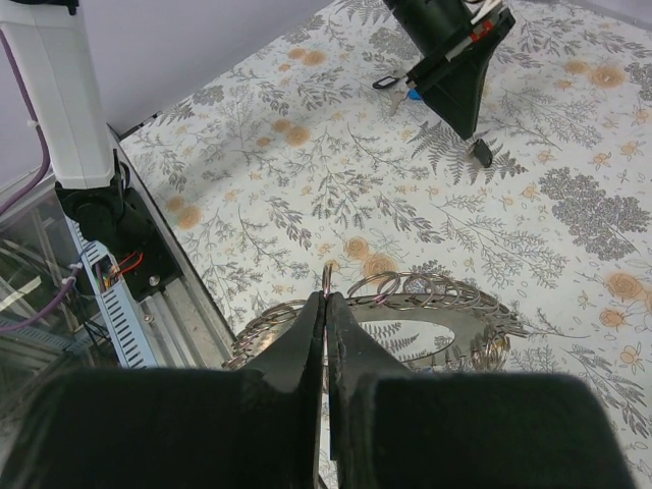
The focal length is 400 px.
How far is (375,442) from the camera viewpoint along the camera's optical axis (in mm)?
32

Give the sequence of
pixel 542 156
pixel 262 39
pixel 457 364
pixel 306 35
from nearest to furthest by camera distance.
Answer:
pixel 457 364
pixel 542 156
pixel 306 35
pixel 262 39

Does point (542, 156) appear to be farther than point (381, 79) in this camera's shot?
No

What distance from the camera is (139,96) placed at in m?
0.74

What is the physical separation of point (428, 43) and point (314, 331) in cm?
37.0

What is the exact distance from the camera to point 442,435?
0.101 feet

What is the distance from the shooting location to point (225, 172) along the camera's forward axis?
1.981 feet

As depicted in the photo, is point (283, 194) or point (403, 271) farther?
point (283, 194)

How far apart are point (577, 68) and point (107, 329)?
73.1 cm

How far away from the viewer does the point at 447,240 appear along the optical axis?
1.533 ft

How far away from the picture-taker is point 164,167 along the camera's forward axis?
640 mm

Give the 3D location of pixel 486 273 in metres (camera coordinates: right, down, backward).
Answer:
(0.173, 0.027, -0.438)

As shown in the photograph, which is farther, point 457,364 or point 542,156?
point 542,156

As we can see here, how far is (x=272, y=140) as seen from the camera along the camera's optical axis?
2.015 feet

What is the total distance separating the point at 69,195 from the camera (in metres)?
0.44

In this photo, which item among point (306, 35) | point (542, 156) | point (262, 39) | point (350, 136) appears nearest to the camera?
point (542, 156)

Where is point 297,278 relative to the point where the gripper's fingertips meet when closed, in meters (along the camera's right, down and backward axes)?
(-0.038, 0.017, -0.339)

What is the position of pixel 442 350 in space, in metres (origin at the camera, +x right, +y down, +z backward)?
(0.113, 0.102, -0.399)

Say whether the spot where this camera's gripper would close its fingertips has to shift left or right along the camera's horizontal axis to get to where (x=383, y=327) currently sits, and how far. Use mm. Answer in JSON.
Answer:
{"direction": "right", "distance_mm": 60}

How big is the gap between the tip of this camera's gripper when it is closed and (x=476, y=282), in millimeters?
329

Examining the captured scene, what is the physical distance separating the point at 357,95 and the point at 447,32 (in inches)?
10.35

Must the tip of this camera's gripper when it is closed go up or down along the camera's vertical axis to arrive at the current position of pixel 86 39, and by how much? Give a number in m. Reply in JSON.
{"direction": "up", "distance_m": 0.200}

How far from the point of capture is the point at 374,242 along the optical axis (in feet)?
1.60

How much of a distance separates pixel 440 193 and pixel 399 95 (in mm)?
189

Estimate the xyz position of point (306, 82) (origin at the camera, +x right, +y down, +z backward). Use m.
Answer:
(-0.039, -0.279, -0.663)

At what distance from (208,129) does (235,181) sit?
0.14m

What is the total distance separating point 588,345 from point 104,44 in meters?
0.81
